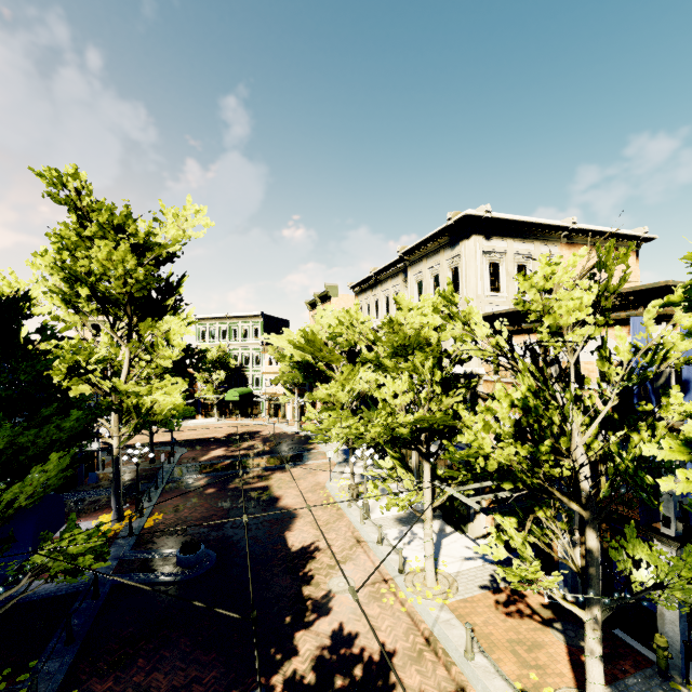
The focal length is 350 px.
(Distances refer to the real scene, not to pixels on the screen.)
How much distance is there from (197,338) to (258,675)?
50521 millimetres

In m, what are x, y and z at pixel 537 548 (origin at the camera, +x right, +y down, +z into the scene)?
(7.06, 7.46, 12.73)

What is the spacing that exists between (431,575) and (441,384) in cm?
686

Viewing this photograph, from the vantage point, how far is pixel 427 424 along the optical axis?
11.0 metres

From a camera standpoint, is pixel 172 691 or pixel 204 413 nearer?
pixel 172 691

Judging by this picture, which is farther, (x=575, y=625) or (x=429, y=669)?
(x=575, y=625)

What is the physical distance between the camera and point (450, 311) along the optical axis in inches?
348

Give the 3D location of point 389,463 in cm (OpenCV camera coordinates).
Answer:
(179, 481, 1417)

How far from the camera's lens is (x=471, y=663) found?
909 centimetres

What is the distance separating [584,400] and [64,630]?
1665cm

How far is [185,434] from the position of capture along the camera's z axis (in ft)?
127

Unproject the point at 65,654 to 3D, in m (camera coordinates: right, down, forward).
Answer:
(-7.84, 8.62, 9.66)

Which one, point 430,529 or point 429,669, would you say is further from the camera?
point 430,529

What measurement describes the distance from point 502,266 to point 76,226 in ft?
61.4

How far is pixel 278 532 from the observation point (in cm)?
1641

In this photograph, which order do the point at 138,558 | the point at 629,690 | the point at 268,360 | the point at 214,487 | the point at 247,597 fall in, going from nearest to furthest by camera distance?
the point at 629,690
the point at 247,597
the point at 138,558
the point at 214,487
the point at 268,360

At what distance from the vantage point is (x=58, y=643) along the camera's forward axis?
1004 cm

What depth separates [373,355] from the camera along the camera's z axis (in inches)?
442

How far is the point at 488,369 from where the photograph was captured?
1488 centimetres

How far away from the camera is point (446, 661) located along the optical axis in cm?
934

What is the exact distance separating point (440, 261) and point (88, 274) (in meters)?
16.4

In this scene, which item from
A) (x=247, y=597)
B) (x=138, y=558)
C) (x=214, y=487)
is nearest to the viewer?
(x=247, y=597)

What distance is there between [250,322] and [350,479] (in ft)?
105
